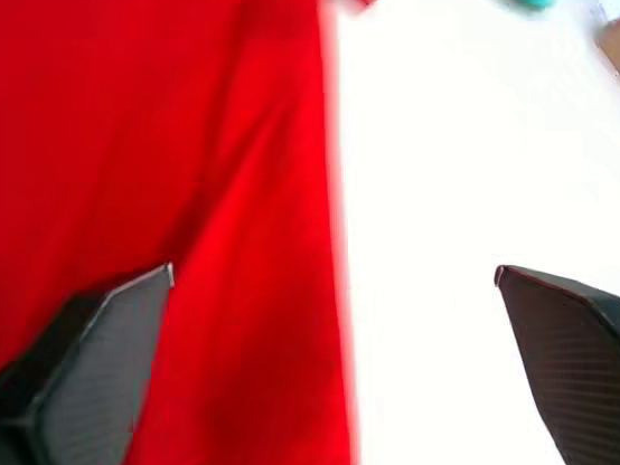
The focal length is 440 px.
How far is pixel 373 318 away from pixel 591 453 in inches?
3.77

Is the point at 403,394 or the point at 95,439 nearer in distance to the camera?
the point at 95,439

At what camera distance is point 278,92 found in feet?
0.64

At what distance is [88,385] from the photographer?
2.54 inches

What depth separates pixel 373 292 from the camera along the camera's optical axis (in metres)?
0.17

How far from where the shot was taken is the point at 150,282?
9.0cm

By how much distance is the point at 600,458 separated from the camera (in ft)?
0.22

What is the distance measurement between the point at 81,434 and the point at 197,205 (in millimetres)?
96

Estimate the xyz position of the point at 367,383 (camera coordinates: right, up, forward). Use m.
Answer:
(0.019, -0.051, 0.145)

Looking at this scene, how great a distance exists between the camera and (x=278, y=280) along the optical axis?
0.15 metres

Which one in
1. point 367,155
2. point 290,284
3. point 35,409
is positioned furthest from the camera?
point 367,155

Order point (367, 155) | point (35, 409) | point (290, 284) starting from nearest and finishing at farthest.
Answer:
point (35, 409) → point (290, 284) → point (367, 155)

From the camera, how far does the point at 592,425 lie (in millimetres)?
68

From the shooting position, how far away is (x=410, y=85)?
0.26 meters

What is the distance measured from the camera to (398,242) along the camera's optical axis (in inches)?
7.55

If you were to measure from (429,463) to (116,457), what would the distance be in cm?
11.1

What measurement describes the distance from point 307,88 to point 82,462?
17.7 cm

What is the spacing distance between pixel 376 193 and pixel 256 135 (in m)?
0.06

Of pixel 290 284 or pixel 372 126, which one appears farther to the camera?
pixel 372 126

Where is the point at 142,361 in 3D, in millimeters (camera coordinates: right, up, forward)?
(-32, -25, 84)

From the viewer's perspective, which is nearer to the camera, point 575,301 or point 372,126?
point 575,301

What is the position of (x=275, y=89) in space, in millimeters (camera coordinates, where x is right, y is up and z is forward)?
(-15, 63, 194)

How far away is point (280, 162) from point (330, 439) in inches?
4.02
